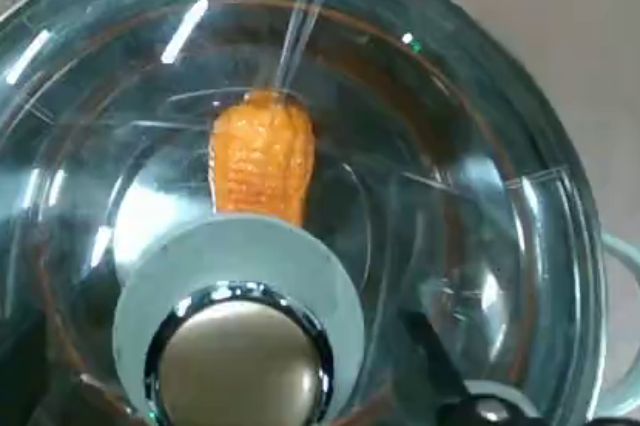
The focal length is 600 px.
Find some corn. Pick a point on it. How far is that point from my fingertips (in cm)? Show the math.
Where the fingertips would meet: pixel (223, 323), depth ~ 15.6 cm
Corn: pixel (259, 155), depth ~ 21.7 cm
Forward = object depth - fingertip depth = 21.7 - 15.6 = 6.1 cm
Right of the fingertips ~ 1.0 cm
Down from the fingertips ~ -4.1 cm
Distance = sqrt(forward**2 + right**2 + down**2) = sqrt(6.1**2 + 1.0**2 + (-4.1)**2) = 7.4 cm
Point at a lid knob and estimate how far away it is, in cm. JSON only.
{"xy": [239, 355], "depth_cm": 11.8}
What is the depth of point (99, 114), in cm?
20.7
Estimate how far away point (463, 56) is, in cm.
18.9
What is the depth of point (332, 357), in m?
0.121
